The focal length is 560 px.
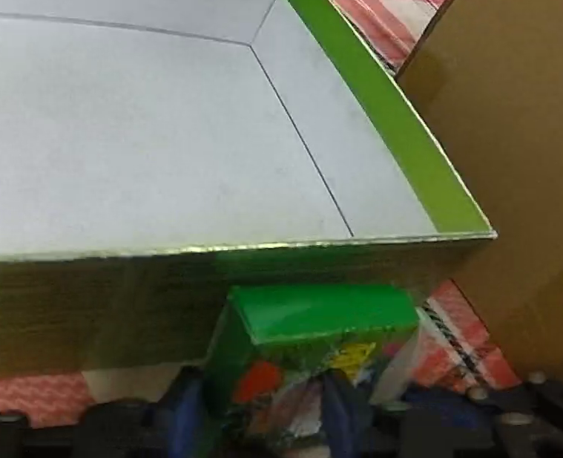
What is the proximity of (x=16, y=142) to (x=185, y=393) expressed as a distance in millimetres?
144

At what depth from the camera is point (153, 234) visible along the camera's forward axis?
21.1 centimetres

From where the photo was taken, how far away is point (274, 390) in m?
0.142

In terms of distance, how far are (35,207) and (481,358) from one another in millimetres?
206

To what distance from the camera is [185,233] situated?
21.8 centimetres

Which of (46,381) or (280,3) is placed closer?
(46,381)

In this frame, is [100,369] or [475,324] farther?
[475,324]

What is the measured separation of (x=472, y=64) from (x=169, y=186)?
0.154 meters

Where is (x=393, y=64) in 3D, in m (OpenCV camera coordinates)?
(0.088, -0.130, 0.417)

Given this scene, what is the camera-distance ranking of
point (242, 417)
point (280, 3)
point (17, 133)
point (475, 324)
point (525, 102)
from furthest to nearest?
point (280, 3) > point (475, 324) > point (525, 102) > point (17, 133) > point (242, 417)

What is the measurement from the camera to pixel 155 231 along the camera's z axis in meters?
0.212

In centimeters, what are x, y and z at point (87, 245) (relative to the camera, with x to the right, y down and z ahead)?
(-7.0, 0.6, 19.3)

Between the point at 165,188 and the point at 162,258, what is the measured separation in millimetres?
110

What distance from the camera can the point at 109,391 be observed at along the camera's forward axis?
16.1 centimetres

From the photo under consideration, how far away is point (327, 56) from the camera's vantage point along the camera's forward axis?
0.921 ft

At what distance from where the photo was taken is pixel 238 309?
133 millimetres

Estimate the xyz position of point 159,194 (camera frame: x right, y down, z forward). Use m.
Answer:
(-0.050, -0.014, 0.224)

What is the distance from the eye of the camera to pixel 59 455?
0.084m

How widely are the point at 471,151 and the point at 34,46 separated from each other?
0.223 metres

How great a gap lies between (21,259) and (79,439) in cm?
4.1

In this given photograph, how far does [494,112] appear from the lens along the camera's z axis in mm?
245

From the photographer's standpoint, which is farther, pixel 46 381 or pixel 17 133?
pixel 17 133

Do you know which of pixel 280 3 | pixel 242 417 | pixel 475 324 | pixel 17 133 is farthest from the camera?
pixel 280 3
